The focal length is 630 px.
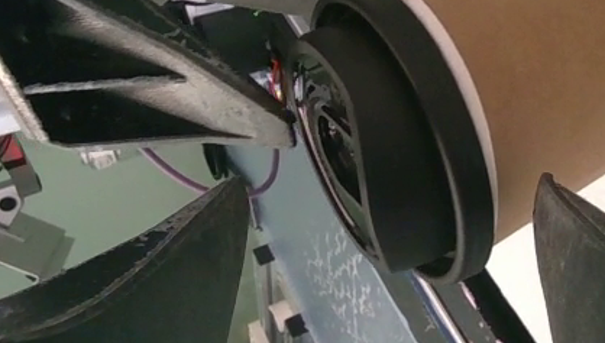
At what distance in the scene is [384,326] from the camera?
558 mm

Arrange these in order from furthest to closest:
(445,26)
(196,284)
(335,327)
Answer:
(335,327) > (445,26) > (196,284)

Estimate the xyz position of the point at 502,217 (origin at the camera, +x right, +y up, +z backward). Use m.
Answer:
(0.049, -0.011, -0.148)

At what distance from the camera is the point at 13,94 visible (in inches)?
7.52

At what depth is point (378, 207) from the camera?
0.147m

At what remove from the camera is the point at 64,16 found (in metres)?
0.183

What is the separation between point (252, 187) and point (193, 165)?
327 mm

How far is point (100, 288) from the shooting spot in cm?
8.8

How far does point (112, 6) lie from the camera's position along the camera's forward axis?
0.553 ft

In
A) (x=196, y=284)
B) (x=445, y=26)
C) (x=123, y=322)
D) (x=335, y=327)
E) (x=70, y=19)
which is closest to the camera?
(x=123, y=322)

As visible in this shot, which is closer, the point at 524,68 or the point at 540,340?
the point at 524,68

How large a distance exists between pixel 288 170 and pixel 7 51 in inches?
20.77

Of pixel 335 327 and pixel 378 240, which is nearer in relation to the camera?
pixel 378 240

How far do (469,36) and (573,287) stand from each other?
0.212ft

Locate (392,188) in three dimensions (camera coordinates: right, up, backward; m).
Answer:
(0.021, -0.004, -0.144)

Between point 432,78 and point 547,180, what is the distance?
0.113 ft

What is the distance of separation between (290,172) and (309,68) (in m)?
0.530

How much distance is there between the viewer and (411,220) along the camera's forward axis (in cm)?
14.8

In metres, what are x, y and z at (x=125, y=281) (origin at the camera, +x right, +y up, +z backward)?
(-0.023, -0.015, -0.090)

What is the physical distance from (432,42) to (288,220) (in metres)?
0.654

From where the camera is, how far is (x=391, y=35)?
14.4 cm

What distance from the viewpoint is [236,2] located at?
0.251m

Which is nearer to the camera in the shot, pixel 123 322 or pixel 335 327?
pixel 123 322
